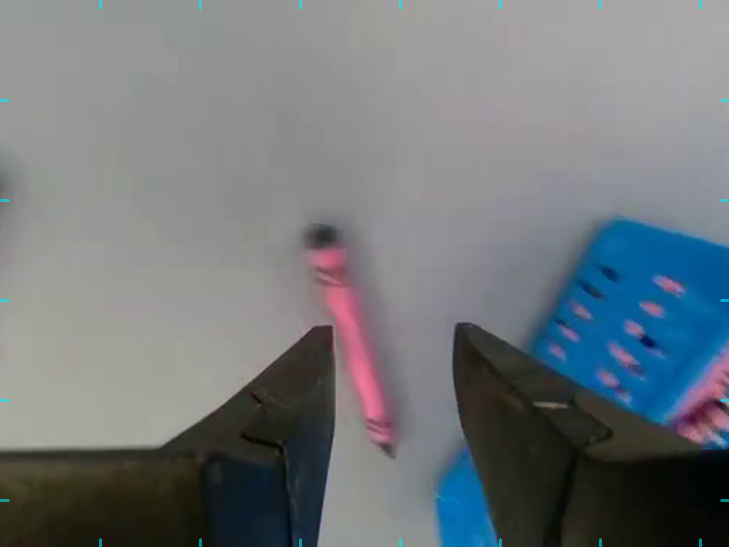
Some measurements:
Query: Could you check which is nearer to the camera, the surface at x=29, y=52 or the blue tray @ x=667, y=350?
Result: the surface at x=29, y=52
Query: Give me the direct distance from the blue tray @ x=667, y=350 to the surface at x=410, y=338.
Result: 69 mm
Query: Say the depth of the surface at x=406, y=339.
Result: 159 mm
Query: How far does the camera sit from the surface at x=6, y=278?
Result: 121 mm
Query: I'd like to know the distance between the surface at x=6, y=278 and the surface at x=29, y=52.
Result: 56 mm
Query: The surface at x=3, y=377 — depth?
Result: 133 mm
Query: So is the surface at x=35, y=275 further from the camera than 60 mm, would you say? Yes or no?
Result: yes
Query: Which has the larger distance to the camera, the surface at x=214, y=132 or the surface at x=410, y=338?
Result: the surface at x=410, y=338
